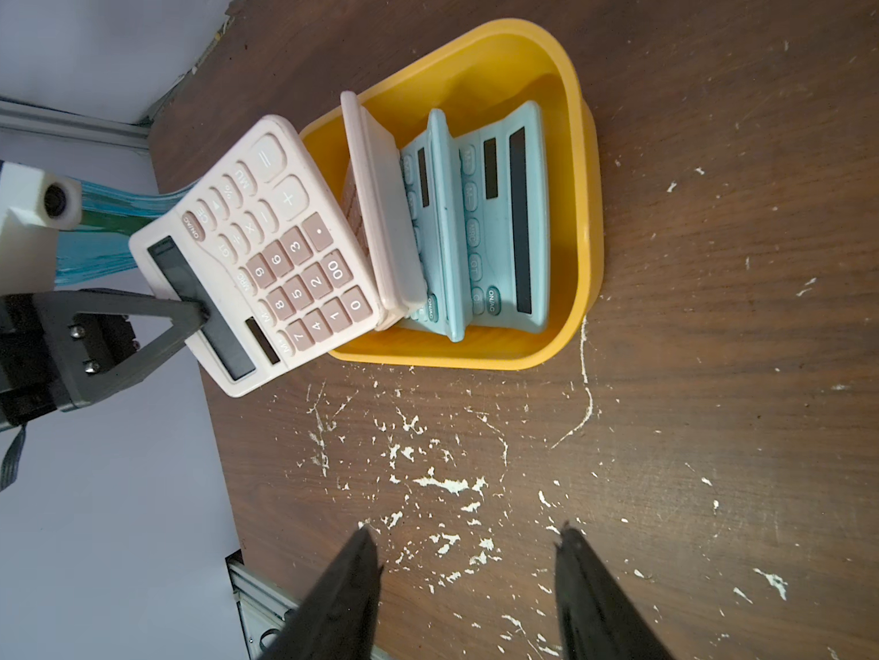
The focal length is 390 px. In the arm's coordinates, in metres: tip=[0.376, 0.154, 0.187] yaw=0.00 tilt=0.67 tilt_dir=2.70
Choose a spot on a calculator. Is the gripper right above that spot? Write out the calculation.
Calculator: at (250, 249)
Going straight down, the gripper lands at: (632, 376)
Offset right in the picture ~ -0.188 m
Offset up in the picture ~ 0.069 m
Picture right, in the arm's axes = (cos(yaw), sin(yaw)) = (cos(0.00), sin(0.00)) = (1.000, 0.000)
Picture up, in the arm's axes = (-sin(yaw), cos(yaw)) = (0.000, 1.000)
Move = offset right * picture right + offset up * picture up = -0.188 * (1.000, 0.000) + 0.069 * (0.000, 1.000) = (-0.188, 0.069) m
New position = tip + move = (0.376, 0.154) + (-0.188, 0.069) = (0.188, 0.223) m
Length of the move = sqrt((-0.188)**2 + 0.069**2) = 0.200 m
Lined up (within 0.02 m)? 0.200 >= 0.02, so no
